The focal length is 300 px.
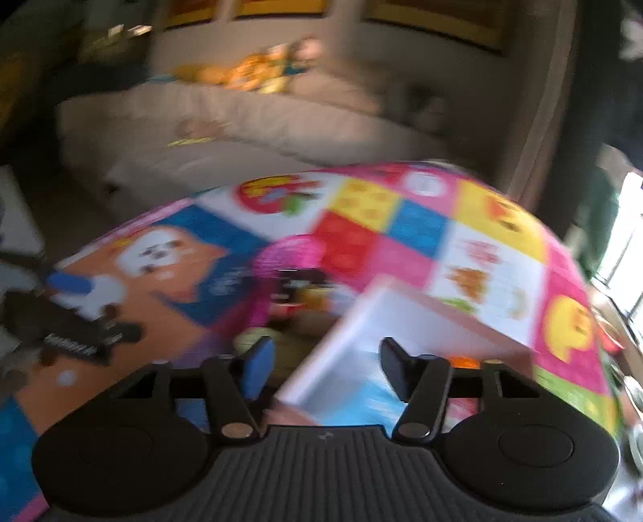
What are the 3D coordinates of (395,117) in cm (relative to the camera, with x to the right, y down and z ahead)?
(29.7, -64.2, 111.4)

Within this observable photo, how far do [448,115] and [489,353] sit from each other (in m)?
1.19

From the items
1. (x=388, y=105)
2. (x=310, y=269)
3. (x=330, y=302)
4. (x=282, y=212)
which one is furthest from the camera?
(x=388, y=105)

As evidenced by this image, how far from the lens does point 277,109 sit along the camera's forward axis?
1.26m

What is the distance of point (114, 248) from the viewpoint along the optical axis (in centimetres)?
31.7

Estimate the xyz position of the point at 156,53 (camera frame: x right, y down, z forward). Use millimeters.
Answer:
(-1406, -1819, 1704)

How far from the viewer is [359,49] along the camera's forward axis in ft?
3.86

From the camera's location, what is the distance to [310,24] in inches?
47.92

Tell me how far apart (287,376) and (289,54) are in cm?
167.3

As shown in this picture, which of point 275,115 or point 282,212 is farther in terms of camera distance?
point 275,115

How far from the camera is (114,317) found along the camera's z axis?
0.799 feet

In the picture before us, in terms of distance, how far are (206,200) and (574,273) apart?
69.6 centimetres

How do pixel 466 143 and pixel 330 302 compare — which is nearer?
pixel 330 302

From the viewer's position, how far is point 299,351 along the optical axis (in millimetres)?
253

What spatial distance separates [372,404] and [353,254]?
10.65 inches

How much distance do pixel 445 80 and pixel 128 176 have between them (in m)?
1.42

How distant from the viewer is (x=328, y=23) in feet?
3.86

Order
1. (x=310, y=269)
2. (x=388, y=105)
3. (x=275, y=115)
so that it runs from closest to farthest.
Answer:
(x=310, y=269)
(x=388, y=105)
(x=275, y=115)

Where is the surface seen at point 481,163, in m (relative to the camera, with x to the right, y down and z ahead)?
(0.621, -0.425, 1.014)

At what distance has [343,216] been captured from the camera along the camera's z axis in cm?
46.4

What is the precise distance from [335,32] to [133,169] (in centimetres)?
118.4

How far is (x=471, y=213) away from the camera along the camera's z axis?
0.49 metres

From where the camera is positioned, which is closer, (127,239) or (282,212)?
(127,239)
